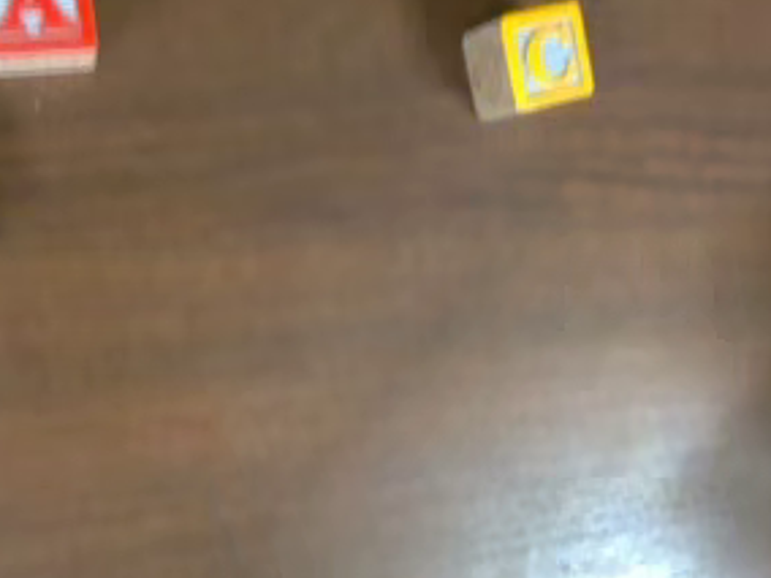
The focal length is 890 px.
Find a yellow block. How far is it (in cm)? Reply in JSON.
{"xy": [541, 31], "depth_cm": 28.3}
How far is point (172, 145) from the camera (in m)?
0.28
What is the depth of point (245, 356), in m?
0.30
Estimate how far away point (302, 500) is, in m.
0.31
